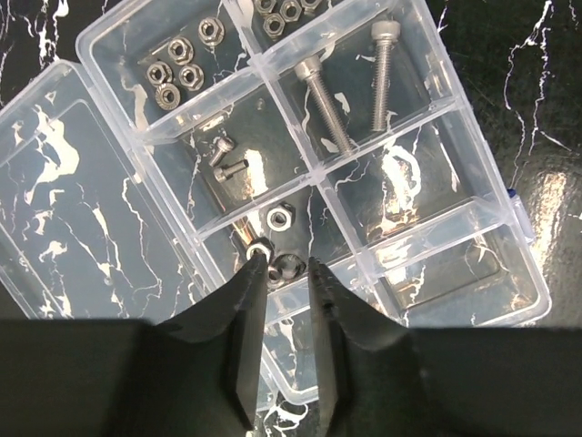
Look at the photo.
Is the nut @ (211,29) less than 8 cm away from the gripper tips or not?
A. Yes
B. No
B

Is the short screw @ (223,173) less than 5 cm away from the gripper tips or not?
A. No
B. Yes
A

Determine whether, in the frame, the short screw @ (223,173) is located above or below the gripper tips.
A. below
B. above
B

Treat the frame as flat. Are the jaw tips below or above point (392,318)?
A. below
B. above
B

